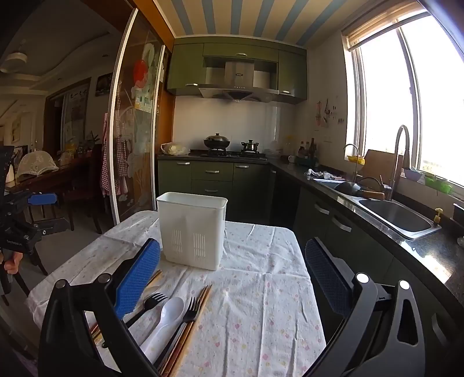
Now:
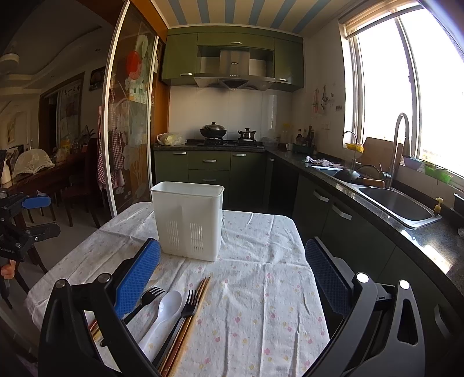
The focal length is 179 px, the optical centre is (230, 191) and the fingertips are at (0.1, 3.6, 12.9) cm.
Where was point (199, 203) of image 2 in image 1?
[203, 214]
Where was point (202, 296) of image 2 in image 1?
[203, 303]
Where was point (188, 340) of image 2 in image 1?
[189, 344]
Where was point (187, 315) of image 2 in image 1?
[188, 320]
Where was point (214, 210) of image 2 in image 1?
[217, 222]
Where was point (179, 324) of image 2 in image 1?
[181, 328]
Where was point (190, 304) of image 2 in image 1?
[192, 311]
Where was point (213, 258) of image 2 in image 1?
[215, 267]
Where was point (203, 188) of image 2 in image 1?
[207, 200]
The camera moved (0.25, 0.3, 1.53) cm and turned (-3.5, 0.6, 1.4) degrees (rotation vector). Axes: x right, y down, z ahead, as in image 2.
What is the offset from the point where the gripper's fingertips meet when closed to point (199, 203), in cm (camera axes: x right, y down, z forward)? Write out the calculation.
Same point in image 1: (203, 214)
Lens distortion: small
Corrected for the turn = (203, 214) rotated by (3.5, -0.6, -1.4) degrees = (202, 204)
Disparity in x = 202 - 199 = 3 px, too small to triangulate
Depth ≈ 31.8 cm
Right of the camera = (x - centre x) * depth / focal length = (199 - 230) * 31.8 / 179 = -5.5 cm
Down from the camera = (y - centre y) * depth / focal length = (203 - 191) * 31.8 / 179 = 2.1 cm
Offset = (right, down, depth) - fingertips = (-5.5, 2.1, 31.8) - (0.1, 3.6, 12.9) = (-5.6, -1.5, 18.9) cm
If I closed now, would that point be between the fingertips? no
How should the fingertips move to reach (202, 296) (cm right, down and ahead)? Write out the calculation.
Same point in image 1: (203, 303)
Lens distortion: too large to triangulate
Depth ≈ 27.2 cm
Right of the camera ≈ -4.9 cm
Down from the camera ≈ 18.4 cm
Offset = (right, down, depth) - fingertips = (-4.9, 18.4, 27.2) - (0.1, 3.6, 12.9) = (-5.0, 14.8, 14.3) cm
If I closed now, would that point be between the fingertips? no
